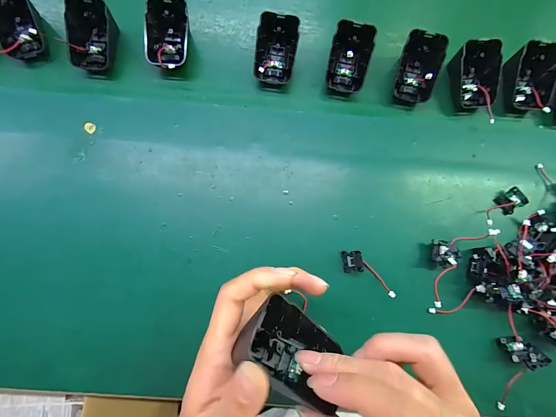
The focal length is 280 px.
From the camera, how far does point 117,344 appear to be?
0.275 meters

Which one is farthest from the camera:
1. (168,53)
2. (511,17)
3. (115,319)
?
(511,17)

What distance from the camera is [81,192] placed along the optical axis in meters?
0.292

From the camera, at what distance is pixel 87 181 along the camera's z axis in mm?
293

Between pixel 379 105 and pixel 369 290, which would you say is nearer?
pixel 369 290

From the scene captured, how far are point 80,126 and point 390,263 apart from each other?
1.164ft

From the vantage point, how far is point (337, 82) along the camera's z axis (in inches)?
12.81

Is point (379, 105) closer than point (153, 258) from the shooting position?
No

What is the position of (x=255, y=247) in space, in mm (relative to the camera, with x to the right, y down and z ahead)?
(-23, 40, 288)

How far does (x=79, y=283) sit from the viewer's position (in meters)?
0.286

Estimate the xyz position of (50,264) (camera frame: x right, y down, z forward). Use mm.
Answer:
(-231, 57, 288)

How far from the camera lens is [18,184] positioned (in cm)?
28.6

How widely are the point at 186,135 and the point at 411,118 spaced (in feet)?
0.824

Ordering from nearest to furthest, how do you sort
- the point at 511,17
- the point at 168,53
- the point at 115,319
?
the point at 115,319 → the point at 168,53 → the point at 511,17

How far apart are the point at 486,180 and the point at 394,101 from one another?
0.434 ft

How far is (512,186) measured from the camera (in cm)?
29.8

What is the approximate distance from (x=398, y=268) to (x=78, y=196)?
1.103 ft

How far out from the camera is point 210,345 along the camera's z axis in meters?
0.177

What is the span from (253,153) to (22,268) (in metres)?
0.259

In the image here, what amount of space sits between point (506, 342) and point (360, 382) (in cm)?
22.1

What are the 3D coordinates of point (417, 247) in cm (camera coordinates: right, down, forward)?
(14.4, 4.0, 29.2)

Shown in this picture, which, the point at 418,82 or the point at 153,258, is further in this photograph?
the point at 418,82

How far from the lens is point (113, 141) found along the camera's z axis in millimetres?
299
